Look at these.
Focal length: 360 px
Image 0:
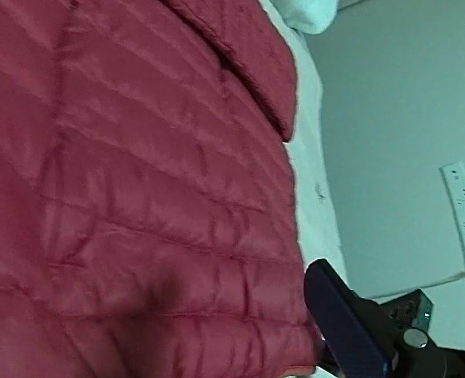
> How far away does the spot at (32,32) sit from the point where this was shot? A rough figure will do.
The spot at (32,32) sits about 12 cm away.
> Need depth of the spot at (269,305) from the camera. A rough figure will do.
20 cm.
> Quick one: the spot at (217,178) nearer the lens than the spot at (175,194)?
no
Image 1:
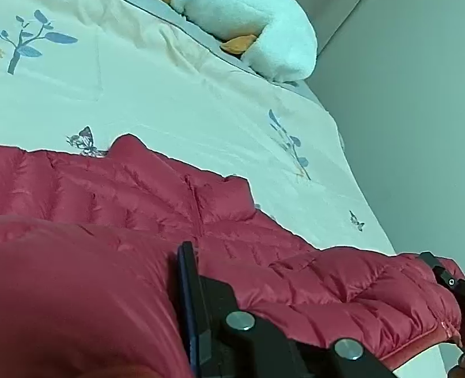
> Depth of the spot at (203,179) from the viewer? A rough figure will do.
The camera is 42 cm from the spot at (203,179).
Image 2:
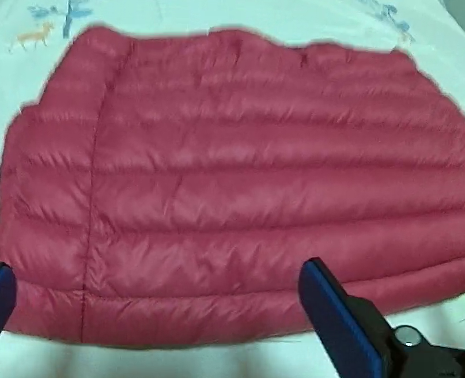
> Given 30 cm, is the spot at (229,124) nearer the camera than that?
yes
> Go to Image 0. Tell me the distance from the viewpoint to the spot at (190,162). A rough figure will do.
That's 18 cm.
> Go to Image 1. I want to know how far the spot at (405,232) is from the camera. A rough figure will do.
Close to 118 cm.
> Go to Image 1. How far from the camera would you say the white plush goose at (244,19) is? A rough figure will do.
The depth is 81 cm.
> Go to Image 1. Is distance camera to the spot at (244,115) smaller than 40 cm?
no
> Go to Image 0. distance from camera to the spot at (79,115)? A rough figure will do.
I'd estimate 13 cm.
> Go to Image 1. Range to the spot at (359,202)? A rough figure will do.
Roughly 86 cm from the viewpoint.
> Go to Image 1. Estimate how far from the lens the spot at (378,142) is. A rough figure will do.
Looks like 135 cm.
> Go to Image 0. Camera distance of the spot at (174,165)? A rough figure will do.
17 cm or so.
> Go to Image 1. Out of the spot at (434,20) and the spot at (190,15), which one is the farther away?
The more distant is the spot at (434,20).
